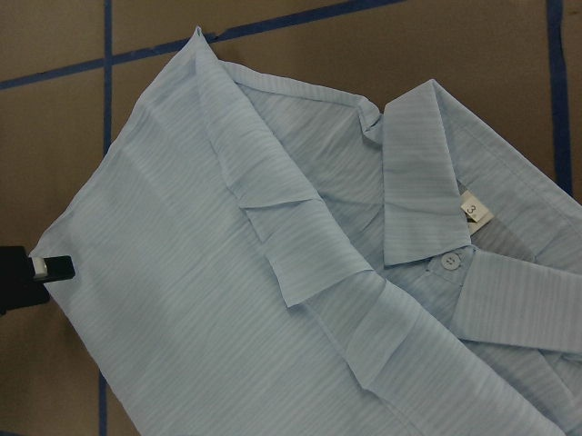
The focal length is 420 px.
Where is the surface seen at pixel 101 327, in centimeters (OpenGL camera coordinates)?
(-18.1, -10.6, -40.0)

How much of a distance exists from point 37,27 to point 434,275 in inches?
18.95

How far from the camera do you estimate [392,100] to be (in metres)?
0.321

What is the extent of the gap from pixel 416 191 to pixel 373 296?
8.3 cm

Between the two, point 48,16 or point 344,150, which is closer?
point 344,150

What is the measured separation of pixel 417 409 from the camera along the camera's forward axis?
0.920ft

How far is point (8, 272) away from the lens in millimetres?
328

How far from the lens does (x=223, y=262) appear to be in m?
0.364

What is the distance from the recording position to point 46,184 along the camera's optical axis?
442mm

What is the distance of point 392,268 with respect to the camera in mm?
314

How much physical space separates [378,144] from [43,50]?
38.2cm

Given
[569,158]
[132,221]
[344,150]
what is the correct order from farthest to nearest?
[132,221]
[344,150]
[569,158]

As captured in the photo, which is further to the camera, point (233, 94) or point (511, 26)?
point (233, 94)

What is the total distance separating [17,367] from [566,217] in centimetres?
52.2

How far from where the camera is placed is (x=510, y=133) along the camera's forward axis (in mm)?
291

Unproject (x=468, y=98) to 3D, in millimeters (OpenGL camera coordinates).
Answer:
(127, 85, -301)

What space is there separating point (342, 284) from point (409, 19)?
206 millimetres

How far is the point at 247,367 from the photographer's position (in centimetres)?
35.2

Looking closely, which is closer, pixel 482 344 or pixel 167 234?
pixel 482 344

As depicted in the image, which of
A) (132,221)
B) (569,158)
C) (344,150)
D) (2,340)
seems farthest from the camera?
(2,340)

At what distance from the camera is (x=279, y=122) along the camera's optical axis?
35.1 cm

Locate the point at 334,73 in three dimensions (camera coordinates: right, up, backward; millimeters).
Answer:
(34, 115, -337)

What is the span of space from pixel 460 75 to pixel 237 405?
31.4 cm
